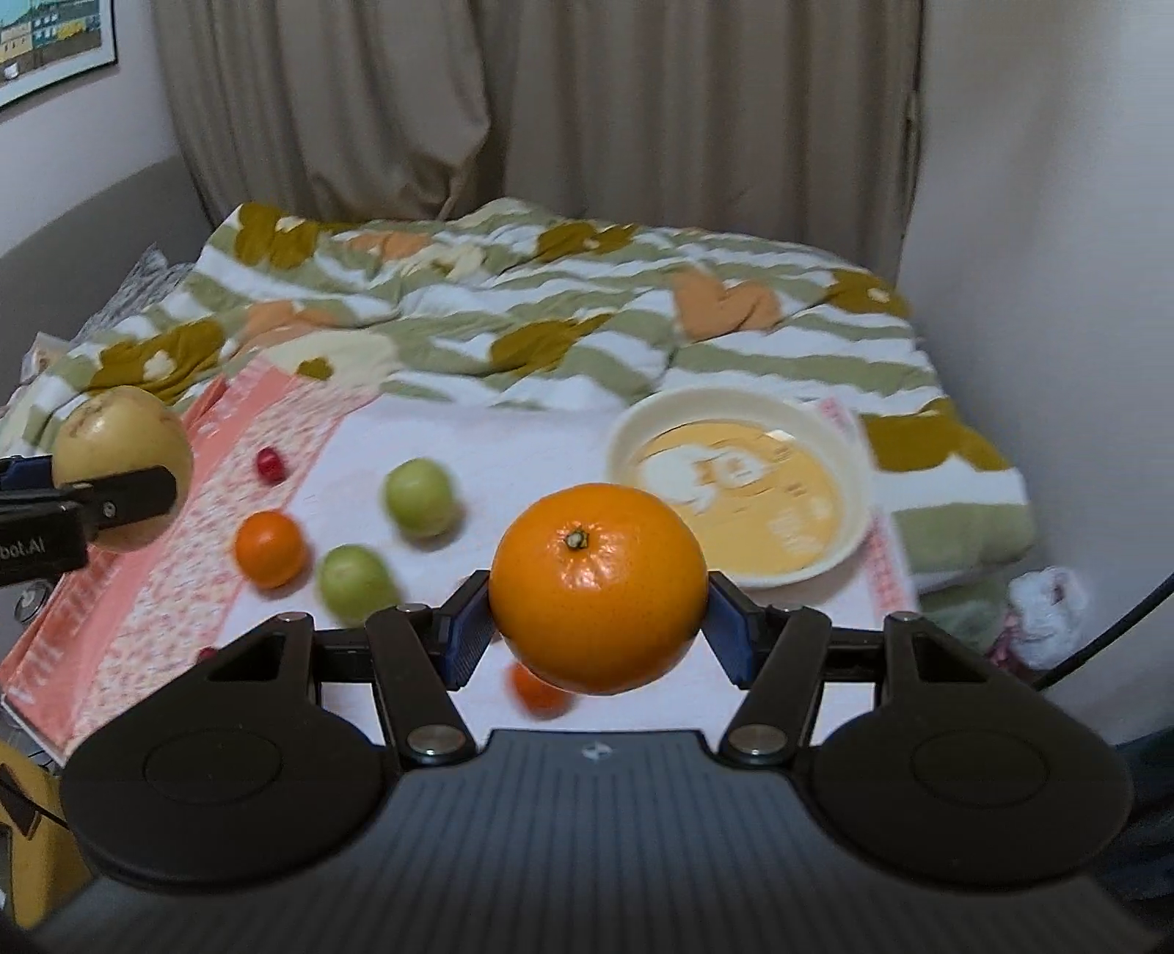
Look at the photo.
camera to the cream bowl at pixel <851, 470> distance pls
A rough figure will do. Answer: about 39 centimetres
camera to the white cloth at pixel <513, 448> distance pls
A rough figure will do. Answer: about 45 centimetres
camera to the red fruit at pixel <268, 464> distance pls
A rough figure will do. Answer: about 41 centimetres
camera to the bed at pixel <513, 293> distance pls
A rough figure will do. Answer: about 103 centimetres
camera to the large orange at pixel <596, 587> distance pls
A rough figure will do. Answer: about 11 centimetres
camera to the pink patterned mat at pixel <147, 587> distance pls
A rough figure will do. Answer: about 33 centimetres
